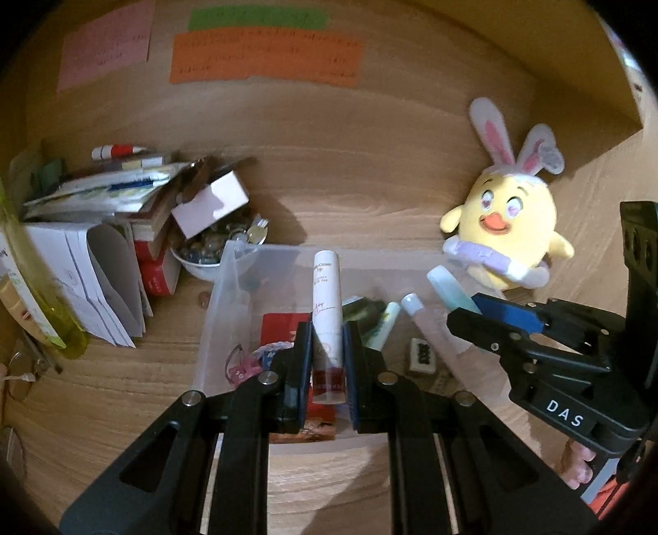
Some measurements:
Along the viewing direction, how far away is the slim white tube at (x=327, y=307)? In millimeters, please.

Approx. 123 mm.

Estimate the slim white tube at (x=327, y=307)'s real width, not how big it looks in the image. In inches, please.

Approx. 0.5 in.

